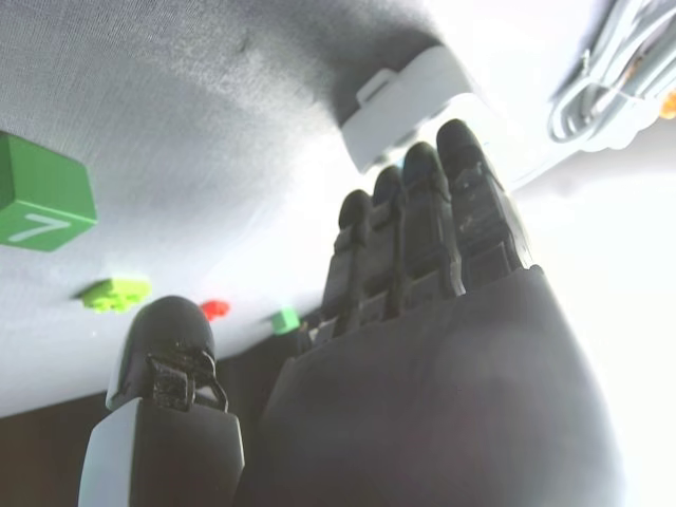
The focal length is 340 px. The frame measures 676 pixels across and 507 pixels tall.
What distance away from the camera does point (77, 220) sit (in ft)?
0.399

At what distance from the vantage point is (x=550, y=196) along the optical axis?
41.6 centimetres

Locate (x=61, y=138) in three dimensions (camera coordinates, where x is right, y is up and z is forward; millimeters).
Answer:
(-106, 44, 120)

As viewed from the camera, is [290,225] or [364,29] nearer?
[364,29]

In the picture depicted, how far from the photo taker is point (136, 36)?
0.101 meters

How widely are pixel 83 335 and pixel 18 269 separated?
0.470 feet

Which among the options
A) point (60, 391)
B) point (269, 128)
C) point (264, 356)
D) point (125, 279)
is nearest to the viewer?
point (269, 128)

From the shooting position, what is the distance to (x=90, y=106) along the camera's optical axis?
0.114m

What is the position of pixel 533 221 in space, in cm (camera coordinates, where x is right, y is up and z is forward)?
(22.6, 5.3, 44.0)

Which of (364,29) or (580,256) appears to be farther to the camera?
(580,256)

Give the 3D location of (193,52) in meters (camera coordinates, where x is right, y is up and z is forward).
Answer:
(-0.055, 0.070, 0.113)

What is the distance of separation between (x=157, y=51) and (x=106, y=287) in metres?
0.177

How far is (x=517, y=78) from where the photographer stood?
0.202m

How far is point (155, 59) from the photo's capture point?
0.360 ft

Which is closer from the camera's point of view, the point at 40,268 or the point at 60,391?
the point at 40,268

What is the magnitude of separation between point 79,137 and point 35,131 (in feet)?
0.041

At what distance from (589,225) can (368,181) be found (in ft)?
1.010

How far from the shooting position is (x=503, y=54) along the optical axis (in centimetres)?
17.8

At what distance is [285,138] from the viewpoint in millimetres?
169

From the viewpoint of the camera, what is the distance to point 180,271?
0.834 feet

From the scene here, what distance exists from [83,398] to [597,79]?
703 millimetres

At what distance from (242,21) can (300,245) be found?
20.2cm

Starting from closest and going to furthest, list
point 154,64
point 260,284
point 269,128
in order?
point 154,64, point 269,128, point 260,284
